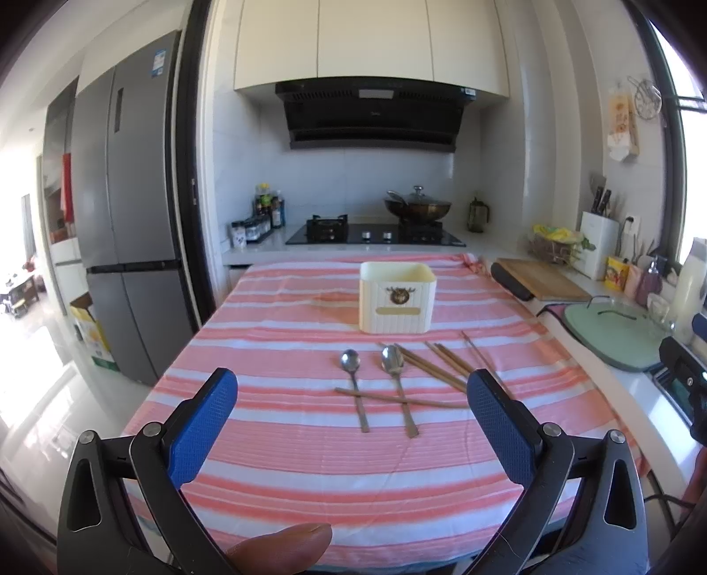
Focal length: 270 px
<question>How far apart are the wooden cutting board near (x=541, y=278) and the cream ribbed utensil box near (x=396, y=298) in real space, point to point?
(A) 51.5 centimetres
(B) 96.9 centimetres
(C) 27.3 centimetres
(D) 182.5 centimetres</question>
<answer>A</answer>
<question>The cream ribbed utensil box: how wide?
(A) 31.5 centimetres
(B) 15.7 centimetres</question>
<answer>B</answer>
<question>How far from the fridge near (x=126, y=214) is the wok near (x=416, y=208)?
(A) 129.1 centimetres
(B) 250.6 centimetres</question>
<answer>A</answer>
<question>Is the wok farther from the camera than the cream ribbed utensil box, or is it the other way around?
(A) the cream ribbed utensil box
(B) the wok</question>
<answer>B</answer>
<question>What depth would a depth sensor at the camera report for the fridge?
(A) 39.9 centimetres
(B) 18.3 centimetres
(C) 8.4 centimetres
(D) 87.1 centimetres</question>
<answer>D</answer>
